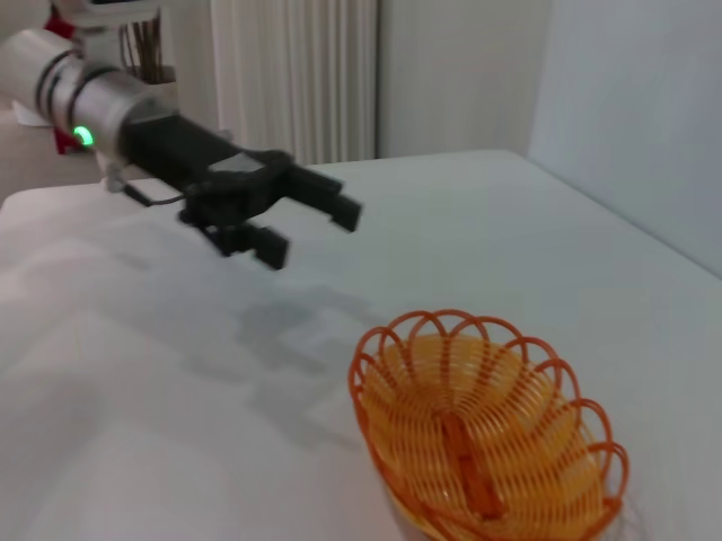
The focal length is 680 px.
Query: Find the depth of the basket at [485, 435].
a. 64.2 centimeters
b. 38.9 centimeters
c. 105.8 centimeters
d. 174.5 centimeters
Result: b
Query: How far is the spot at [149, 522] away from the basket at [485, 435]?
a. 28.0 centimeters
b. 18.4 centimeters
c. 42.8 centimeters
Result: b
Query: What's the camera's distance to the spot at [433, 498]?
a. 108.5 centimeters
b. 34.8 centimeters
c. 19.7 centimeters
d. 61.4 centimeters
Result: b
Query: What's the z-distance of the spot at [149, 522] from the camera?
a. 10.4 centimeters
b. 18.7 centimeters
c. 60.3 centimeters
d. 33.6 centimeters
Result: d
